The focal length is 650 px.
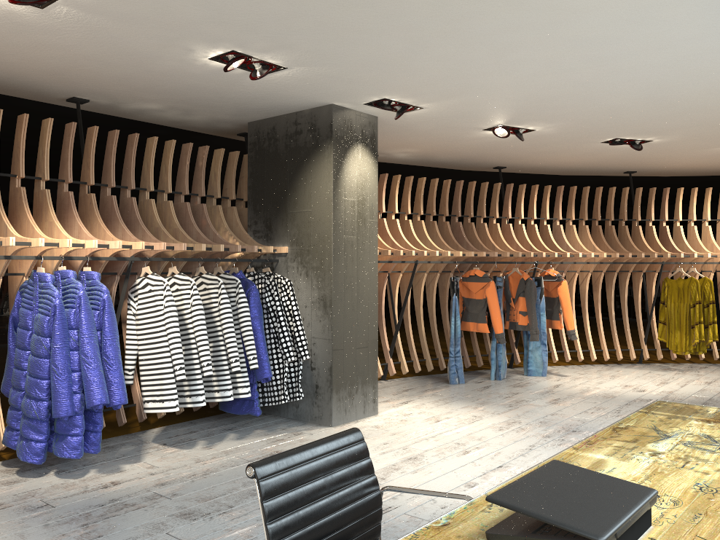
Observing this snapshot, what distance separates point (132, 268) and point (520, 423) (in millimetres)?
3603

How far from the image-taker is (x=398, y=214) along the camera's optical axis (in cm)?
1863

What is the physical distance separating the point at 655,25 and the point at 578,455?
2.80 metres

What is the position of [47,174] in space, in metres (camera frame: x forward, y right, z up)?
(4.95, -2.42, 0.74)

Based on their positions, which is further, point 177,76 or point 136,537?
point 177,76

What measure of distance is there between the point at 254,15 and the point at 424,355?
5380 mm

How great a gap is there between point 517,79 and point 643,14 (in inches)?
51.9

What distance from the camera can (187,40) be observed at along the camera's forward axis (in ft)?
13.1

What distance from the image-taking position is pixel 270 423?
569 cm

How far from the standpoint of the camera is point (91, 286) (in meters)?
4.45

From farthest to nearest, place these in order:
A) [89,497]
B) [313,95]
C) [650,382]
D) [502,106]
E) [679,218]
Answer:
[679,218]
[650,382]
[502,106]
[313,95]
[89,497]

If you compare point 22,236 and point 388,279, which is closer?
point 22,236

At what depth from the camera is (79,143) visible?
7.93 metres

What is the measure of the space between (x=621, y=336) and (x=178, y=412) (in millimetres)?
10088

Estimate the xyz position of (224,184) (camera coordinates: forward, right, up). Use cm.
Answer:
(642, -135, 86)

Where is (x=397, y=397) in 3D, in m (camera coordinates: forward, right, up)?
(6.82, 0.39, -1.34)

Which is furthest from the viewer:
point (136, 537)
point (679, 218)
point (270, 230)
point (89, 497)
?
point (679, 218)

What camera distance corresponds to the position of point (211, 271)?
5985 millimetres

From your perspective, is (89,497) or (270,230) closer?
(89,497)

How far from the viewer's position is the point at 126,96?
17.4 feet

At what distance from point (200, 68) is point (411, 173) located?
6.33 metres

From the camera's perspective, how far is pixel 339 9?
3506 millimetres

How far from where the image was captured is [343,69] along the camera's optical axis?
4585 mm
